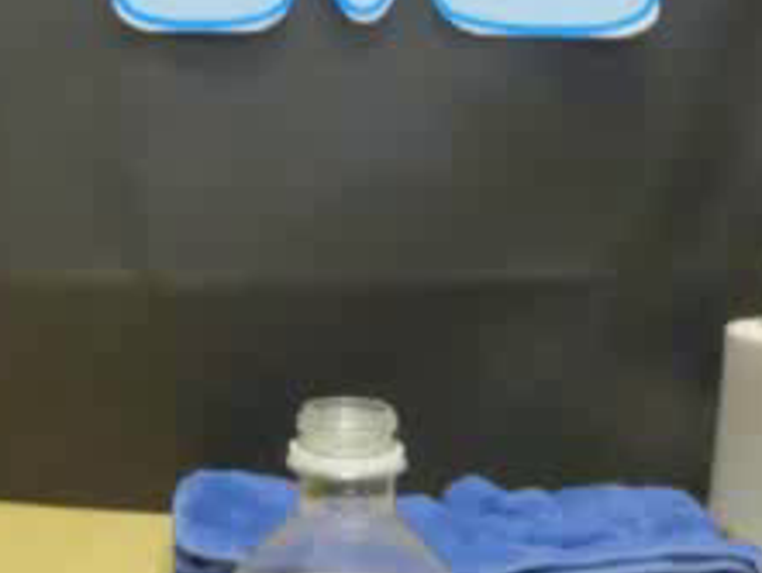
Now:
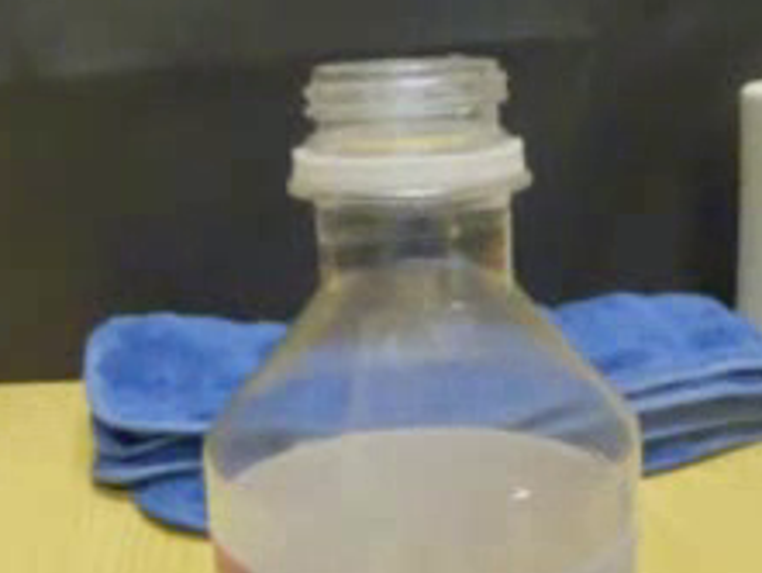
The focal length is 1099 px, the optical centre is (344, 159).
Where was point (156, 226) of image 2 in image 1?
[241, 404]
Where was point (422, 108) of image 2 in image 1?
[355, 434]
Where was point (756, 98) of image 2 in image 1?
[736, 335]
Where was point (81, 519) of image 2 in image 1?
out of view
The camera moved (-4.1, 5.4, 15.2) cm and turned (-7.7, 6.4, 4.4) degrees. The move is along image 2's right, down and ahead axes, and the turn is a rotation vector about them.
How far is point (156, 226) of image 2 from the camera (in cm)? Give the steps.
Match in image 1: (241, 404)
Lens distortion: too large to triangulate
Estimated depth ≈ 57.0 cm
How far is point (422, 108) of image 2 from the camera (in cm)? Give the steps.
Match in image 1: (355, 434)
Lens distortion: too large to triangulate
Estimated depth ≈ 15.3 cm
